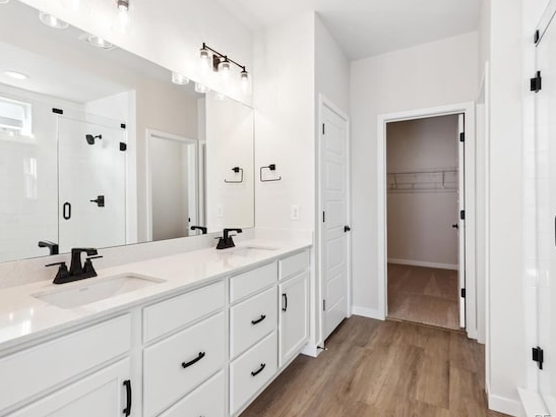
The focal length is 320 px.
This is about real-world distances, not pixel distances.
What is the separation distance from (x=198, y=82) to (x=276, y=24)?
0.97 m

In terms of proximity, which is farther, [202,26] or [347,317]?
[347,317]

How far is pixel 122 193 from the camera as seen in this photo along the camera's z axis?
1762mm

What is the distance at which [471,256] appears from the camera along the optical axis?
2.81 metres

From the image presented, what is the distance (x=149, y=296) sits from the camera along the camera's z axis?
1.16 meters

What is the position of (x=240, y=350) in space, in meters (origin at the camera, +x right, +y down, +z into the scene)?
(-0.20, 0.75, 1.67)

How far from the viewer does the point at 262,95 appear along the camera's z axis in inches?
107

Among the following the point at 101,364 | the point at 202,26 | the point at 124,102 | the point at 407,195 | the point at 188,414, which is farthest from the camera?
the point at 407,195

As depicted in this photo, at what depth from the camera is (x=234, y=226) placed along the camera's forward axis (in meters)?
2.57

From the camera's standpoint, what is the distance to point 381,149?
322cm

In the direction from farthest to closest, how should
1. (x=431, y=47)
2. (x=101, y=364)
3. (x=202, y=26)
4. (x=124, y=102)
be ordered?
1. (x=431, y=47)
2. (x=202, y=26)
3. (x=124, y=102)
4. (x=101, y=364)

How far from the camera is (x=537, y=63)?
1741mm

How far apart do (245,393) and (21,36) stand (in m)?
1.99

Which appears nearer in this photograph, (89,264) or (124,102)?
(89,264)

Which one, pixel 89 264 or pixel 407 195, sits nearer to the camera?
pixel 89 264

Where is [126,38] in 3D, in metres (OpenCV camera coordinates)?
(-0.82, -0.92, 1.71)

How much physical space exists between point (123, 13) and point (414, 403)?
272 centimetres

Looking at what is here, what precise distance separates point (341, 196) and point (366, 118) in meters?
0.90

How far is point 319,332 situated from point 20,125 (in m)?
2.31

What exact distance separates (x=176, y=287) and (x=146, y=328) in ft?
0.59

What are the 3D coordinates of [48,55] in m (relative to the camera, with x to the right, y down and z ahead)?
(-1.05, -0.70, 1.44)

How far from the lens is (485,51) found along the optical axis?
2160mm

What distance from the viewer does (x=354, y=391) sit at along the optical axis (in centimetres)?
203
